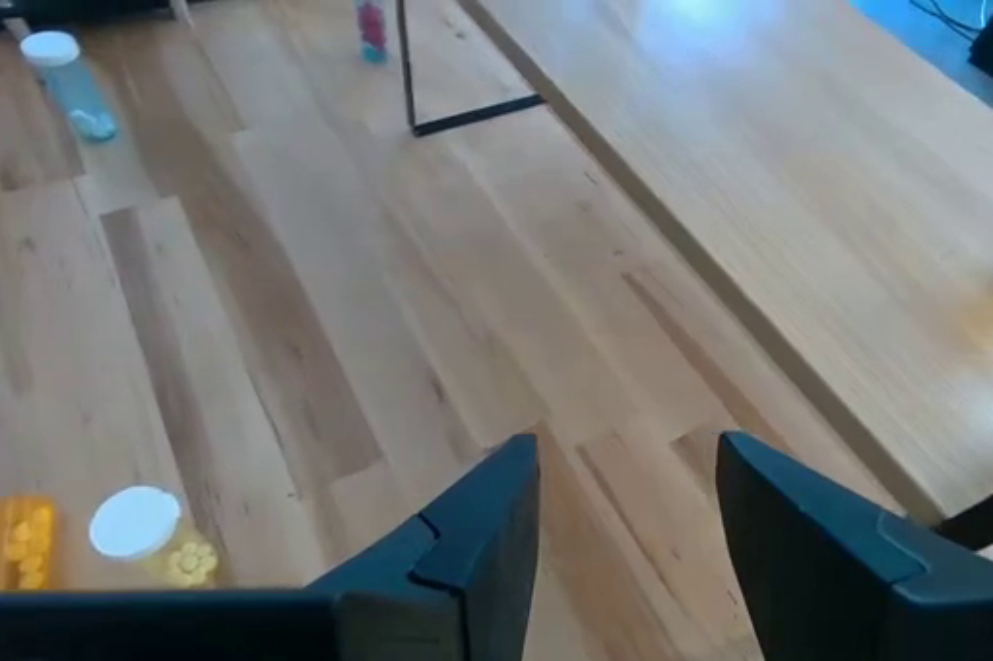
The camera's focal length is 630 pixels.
Horizontal centring requires the round white cap seen at column 132, row 524 to move toward the right.
Gripper direction (vertical, image) to get closer to the round white cap seen at column 132, row 524: down.
